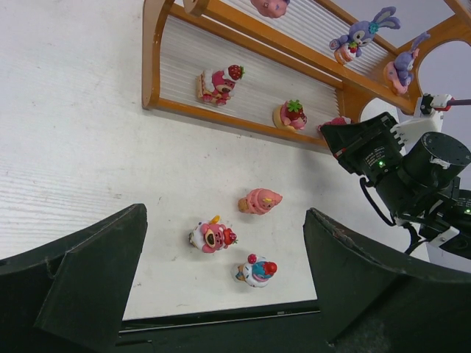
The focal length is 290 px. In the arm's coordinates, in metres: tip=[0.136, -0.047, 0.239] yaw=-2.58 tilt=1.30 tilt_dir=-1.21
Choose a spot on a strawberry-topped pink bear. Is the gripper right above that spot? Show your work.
Strawberry-topped pink bear: at (210, 237)
Going straight down, the gripper lands at: (113, 250)
Error right in the picture ≈ 0.089 m
Error up in the picture ≈ 0.017 m
Picture right, in the arm's axes = (cos(yaw), sin(yaw)) = (cos(-2.58), sin(-2.58)) = (-0.846, -0.533)
Picture up, in the arm's axes = (-sin(yaw), cos(yaw)) = (0.533, -0.846)
Move = error right × picture right + error up × picture up = 0.089 × (-0.846, -0.533) + 0.017 × (0.533, -0.846) = (-0.066, -0.062) m
Goal = tip + move = (0.136, -0.047) + (-0.066, -0.062) = (0.070, -0.109) m
Distance to move = √((-0.066)² + (-0.062)²) = 0.091 m
Lined up (within 0.02 m)? 0.091 ≥ 0.02, so no
